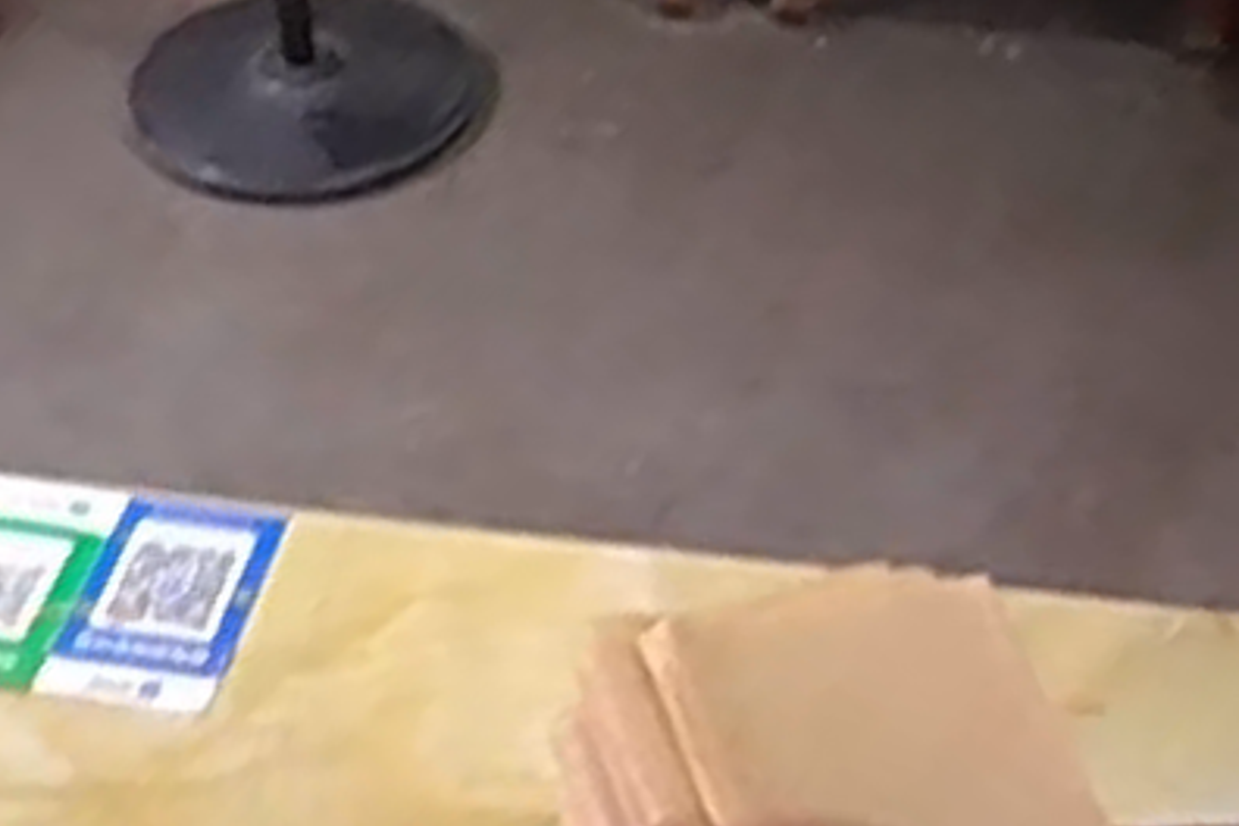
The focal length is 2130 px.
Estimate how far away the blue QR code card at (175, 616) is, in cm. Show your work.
Edges: (33, 688), (288, 520)
Real span ~ 14.3 cm
Span in pixels = sqrt((288 - 33)**2 + (688 - 520)**2) = 305 px
Depth = focal length * real span / span in pixels = 2130 * 14.3 / 305 = 99.9 cm
